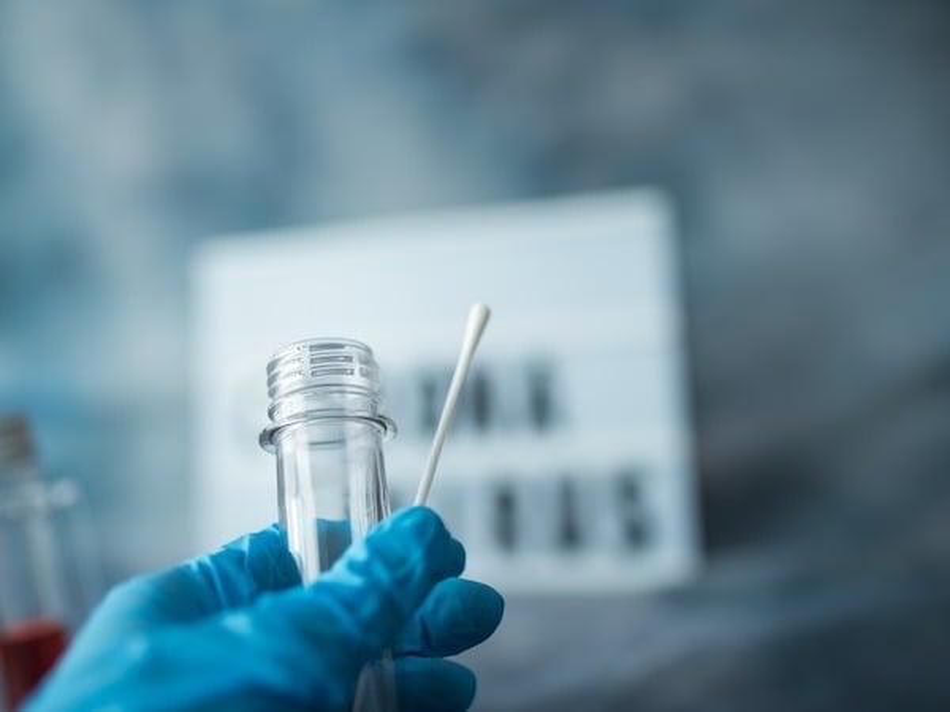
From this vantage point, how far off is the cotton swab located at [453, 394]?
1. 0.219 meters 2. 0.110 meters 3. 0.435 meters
3. 0.435 meters
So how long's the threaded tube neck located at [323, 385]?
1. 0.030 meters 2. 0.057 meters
1. 0.030 meters
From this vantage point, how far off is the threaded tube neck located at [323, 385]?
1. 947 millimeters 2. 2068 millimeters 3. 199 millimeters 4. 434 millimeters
4. 434 millimeters
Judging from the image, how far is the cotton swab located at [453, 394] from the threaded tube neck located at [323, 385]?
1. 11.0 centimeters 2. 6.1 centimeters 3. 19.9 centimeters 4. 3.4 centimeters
4. 3.4 centimeters
